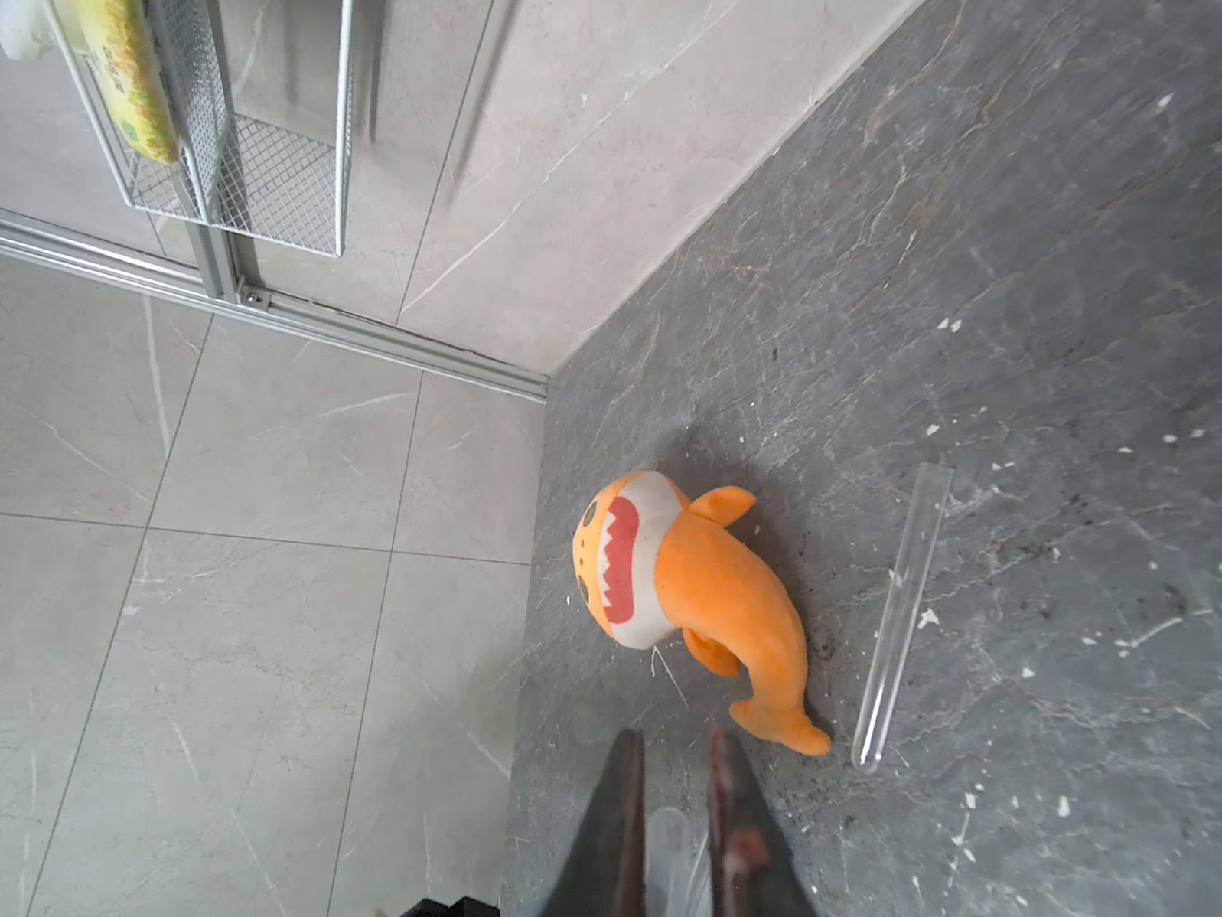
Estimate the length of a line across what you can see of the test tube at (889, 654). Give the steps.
Physical size ≈ 15.2 cm
Edges: (861, 770), (936, 465)
Apparent size = √((936 − 861)² + (770 − 465)²) = 314 px
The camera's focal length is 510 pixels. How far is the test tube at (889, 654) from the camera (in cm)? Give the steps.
Distance = focal length × physical size / apparent size = 510 × 15.2 / 314 = 24.7 cm
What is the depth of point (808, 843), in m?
0.288
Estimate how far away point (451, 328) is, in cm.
75.7
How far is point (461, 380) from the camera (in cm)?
82.0
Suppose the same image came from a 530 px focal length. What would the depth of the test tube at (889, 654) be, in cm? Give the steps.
Distance = focal length × physical size / apparent size = 530 × 15.2 / 314 = 25.7 cm
